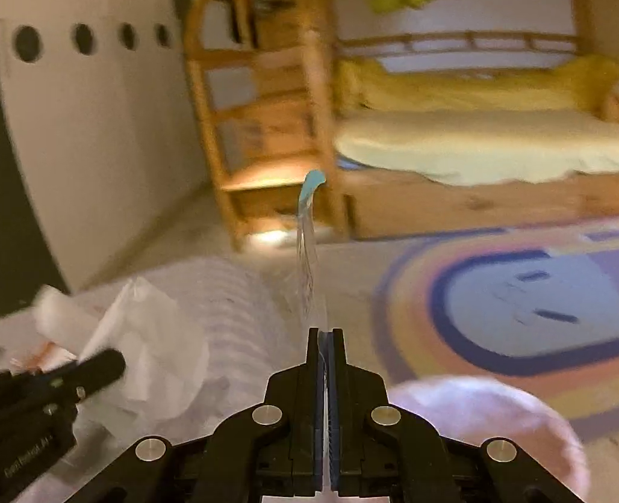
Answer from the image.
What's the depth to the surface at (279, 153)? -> roughly 1.67 metres
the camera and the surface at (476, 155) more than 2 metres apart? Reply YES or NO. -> NO
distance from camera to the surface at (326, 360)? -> roughly 0.11 metres
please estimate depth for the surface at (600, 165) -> roughly 1.07 metres
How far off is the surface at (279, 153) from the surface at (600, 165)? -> roughly 1.39 metres
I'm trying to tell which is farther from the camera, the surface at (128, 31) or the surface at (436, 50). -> the surface at (436, 50)
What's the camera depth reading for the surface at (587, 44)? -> roughly 1.85 metres
